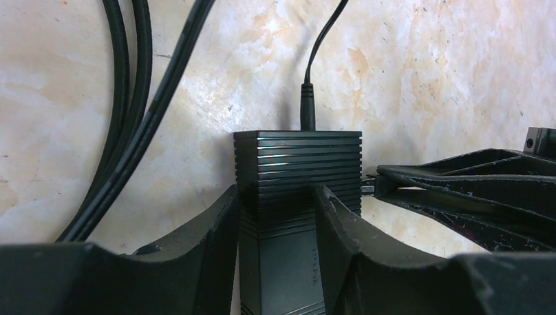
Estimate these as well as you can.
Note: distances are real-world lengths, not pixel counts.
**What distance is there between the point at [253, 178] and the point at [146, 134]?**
5.3 centimeters

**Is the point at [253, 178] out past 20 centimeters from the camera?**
no

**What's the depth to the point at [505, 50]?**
29.9 centimeters

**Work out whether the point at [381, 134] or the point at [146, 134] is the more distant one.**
the point at [381, 134]

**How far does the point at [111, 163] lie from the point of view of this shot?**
12.4 centimeters

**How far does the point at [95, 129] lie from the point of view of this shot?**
12.7 centimeters

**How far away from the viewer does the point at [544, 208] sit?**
13.1 centimeters

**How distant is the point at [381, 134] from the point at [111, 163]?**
17.0 centimeters

